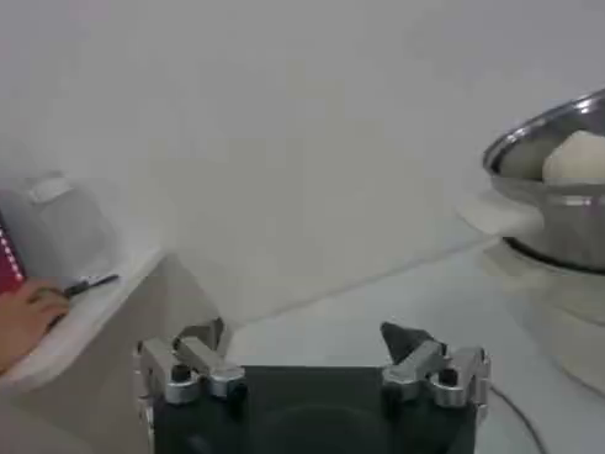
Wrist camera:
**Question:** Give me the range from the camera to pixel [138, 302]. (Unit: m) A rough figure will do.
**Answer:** 0.79m

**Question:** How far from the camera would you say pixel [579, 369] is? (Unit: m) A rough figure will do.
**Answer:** 0.39m

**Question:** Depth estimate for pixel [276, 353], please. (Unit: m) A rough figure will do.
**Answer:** 0.66m

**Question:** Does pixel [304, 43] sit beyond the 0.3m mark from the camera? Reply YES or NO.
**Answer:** YES

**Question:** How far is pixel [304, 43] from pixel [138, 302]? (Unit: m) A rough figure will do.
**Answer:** 0.57m

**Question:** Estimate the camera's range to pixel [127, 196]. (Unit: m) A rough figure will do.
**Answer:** 0.72m

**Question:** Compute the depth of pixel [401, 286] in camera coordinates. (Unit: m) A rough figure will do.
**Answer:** 0.69m

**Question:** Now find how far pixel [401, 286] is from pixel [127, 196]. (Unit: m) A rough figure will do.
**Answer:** 0.51m

